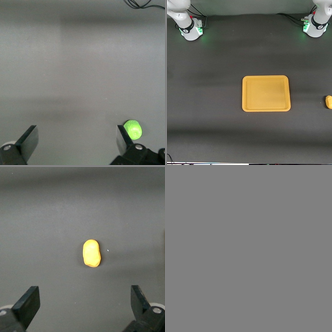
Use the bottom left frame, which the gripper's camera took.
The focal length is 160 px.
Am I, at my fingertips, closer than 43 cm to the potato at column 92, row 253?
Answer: yes
